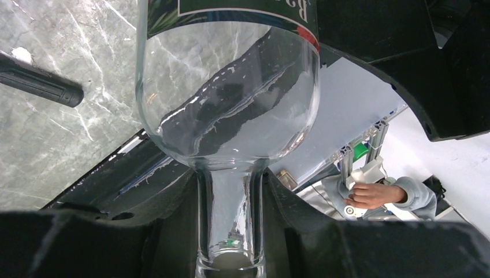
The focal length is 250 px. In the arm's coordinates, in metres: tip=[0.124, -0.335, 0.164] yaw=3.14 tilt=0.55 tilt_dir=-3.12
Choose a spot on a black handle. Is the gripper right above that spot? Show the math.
Black handle: pixel (19, 77)
Where the gripper would land: (155, 51)
Gap right in the image ≈ -0.102 m
Gap up in the image ≈ 0.014 m, ignoring height (the point only appears below the landing spot because of the viewpoint)
Image right, in the arm's axes = (cos(yaw), sin(yaw)) = (cos(3.14), sin(3.14)) = (-1.000, 0.002)
Image up, in the arm's axes = (-sin(yaw), cos(yaw)) = (-0.002, -1.000)
Move = gap right × image right + gap up × image up = -0.102 × (-1.000, 0.002) + 0.014 × (-0.002, -1.000) = (0.102, -0.014) m
New position = tip + move = (0.124, -0.335) + (0.102, -0.014) = (0.226, -0.349) m
Distance to move = √(0.102² + (-0.014)²) = 0.103 m
Lined up (within 0.02 m)? 0.103 ≥ 0.02, so no
